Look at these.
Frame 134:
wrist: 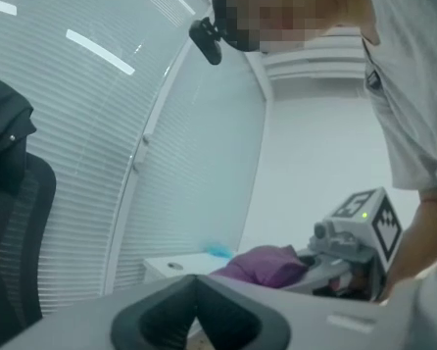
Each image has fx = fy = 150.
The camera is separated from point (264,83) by 162.4 cm.
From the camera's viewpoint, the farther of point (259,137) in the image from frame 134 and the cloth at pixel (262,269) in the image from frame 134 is point (259,137) in the image from frame 134.
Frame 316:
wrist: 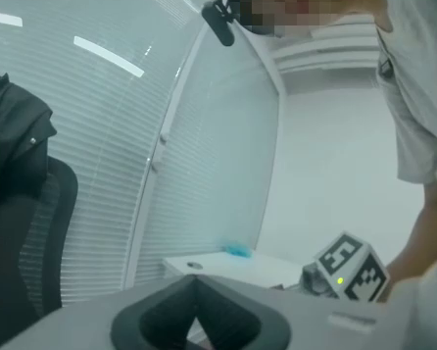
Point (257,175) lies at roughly 118.1 cm from the camera.
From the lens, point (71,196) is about 24.7 cm away.
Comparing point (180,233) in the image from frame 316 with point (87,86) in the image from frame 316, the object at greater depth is point (180,233) in the image from frame 316.
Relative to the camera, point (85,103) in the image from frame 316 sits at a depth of 31.9 cm.
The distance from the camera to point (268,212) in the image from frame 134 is 136.4 cm.
